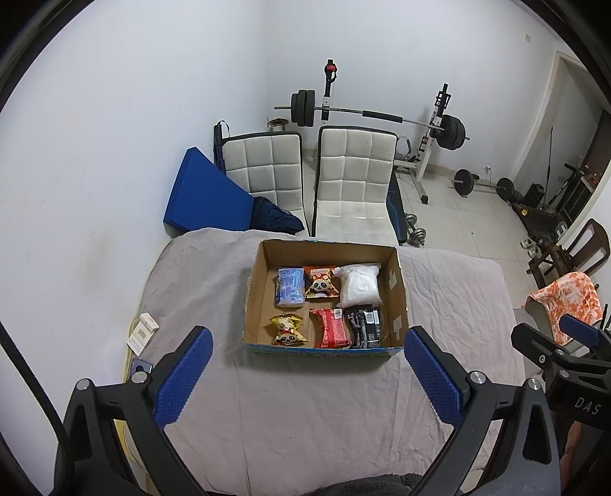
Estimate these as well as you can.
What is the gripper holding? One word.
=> Nothing
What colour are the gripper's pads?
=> The gripper's pads are blue.
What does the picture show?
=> An open cardboard box of packaged items sits on a cloth-covered table between two gripper jaws, with chairs and a barbell behind it.
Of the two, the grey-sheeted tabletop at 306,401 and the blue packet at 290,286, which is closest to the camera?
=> the grey-sheeted tabletop
